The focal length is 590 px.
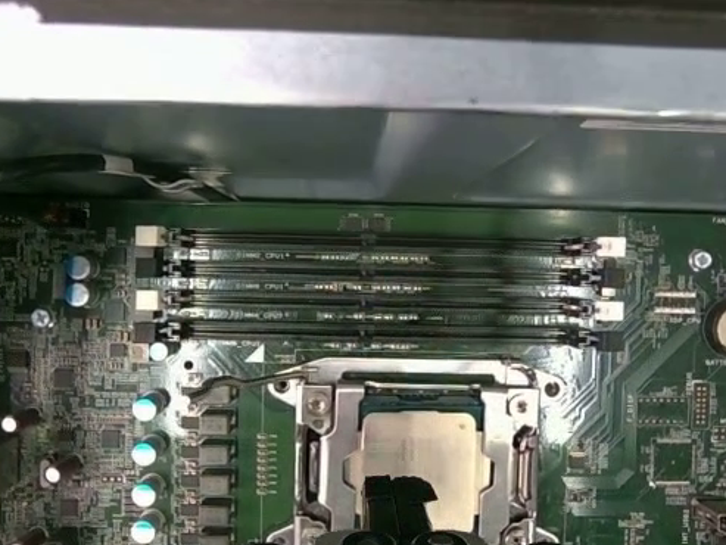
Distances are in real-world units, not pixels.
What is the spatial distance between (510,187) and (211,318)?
10.6 centimetres

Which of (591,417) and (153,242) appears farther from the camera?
(591,417)

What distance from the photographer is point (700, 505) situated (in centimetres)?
20.6

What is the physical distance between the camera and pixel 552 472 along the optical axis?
205 millimetres

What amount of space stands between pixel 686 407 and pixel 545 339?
58 millimetres

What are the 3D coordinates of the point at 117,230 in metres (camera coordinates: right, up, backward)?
(-0.084, 0.014, -0.199)

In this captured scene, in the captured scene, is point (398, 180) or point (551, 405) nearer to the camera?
point (398, 180)

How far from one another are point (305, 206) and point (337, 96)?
14.9cm

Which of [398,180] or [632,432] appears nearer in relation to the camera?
[398,180]

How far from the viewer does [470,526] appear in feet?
0.64

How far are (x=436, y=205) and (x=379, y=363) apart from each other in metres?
0.06

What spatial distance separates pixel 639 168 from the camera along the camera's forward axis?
137 mm

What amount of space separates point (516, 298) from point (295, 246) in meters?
0.08

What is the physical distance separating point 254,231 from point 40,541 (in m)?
0.13

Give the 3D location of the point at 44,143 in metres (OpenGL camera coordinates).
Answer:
(-0.073, 0.030, -0.133)

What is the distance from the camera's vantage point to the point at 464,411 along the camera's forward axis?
0.646 ft

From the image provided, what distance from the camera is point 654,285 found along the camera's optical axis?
8.12 inches

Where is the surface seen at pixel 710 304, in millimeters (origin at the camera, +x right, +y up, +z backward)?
(123, -11, -207)

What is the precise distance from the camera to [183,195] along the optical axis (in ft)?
0.63

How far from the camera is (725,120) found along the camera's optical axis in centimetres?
5.5

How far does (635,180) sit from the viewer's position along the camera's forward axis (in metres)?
0.15
